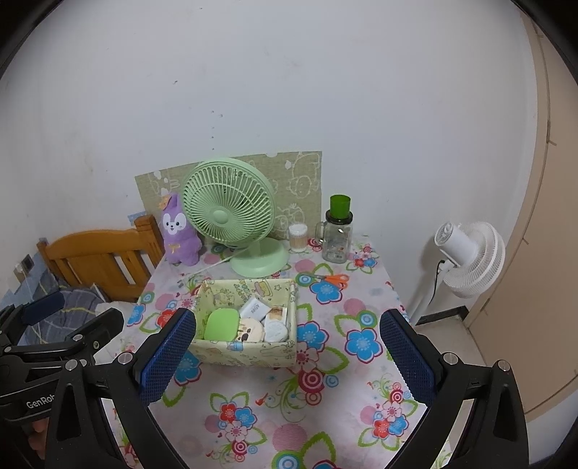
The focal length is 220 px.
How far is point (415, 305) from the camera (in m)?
1.038
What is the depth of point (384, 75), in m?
0.443
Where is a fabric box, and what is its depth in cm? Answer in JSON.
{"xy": [277, 292], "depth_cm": 46.8}
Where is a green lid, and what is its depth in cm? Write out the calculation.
Position in the image: (340, 202)
Edge pixels: (339, 218), (340, 194)
Size in the image = sqrt((340 - 339)^2 + (218 - 194)^2) = 24 px
True size: about 6.3 cm
Distance = focal length * true size / size in the image = 220 * 6.3 / 24 = 57.8 cm
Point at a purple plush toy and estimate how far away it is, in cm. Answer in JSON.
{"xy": [183, 245], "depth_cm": 62.7}
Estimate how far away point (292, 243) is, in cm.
68.4
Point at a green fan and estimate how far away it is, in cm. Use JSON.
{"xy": [227, 197], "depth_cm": 41.8}
